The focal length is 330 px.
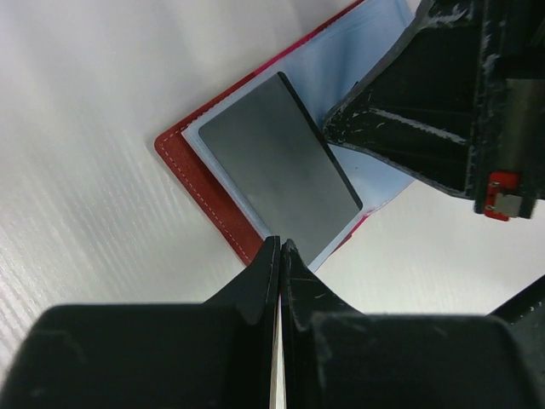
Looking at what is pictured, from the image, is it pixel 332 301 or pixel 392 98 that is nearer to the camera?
pixel 332 301

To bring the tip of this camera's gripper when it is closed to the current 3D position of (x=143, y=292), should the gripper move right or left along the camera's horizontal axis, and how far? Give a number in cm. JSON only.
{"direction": "left", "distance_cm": 6.5}

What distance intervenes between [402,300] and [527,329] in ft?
0.466

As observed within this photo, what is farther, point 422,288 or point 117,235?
point 422,288

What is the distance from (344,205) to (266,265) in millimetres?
88

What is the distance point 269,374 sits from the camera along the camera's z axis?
0.201 ft

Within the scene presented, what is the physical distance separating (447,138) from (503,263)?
18.8 cm

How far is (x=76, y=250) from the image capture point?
145 millimetres

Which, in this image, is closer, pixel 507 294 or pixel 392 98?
pixel 392 98

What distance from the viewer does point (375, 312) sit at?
0.215 meters

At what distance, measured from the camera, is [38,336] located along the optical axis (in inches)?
1.27

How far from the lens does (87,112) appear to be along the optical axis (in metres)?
0.140

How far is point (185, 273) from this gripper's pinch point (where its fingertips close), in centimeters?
5.1

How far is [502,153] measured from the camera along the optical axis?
4.00 inches

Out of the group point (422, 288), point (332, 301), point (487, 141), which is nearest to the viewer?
point (332, 301)

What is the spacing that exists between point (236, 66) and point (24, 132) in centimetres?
9.4

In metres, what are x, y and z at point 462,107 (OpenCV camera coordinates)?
(0.066, -0.034, 0.117)

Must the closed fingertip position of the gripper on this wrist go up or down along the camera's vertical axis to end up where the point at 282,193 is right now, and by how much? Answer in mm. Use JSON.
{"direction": "up", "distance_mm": 25}

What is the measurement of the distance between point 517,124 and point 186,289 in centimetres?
15.0

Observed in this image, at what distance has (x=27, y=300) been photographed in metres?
0.141

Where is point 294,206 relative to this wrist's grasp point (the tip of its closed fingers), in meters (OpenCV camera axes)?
(0.008, -0.018, 0.022)

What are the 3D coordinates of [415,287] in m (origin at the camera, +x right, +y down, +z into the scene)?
(0.094, 0.056, 0.225)

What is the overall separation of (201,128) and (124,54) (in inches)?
1.75

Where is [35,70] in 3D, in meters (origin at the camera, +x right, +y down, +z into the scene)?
(-0.096, -0.054, 0.131)

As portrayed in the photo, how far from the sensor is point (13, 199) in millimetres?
134

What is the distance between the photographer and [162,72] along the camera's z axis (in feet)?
0.486

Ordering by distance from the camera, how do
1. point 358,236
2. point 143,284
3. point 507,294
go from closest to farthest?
point 143,284
point 358,236
point 507,294
